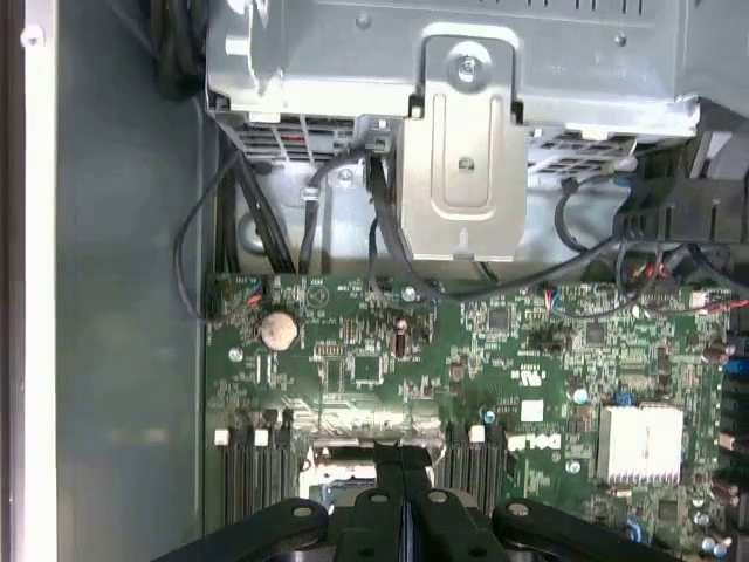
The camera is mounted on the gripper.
- teleop here, will the metal bracket at pixel (464,152) fit between the pads at 3 centimetres open?
- no
- Depth reading at the metal bracket at pixel (464,152)? Give it in centimetres. Round it. Spell it out.
- eighteen centimetres
- Report the longest visible dimension of the metal bracket at pixel (464,152). Give it in centimetres. Round it. Spell it out.
- eight centimetres
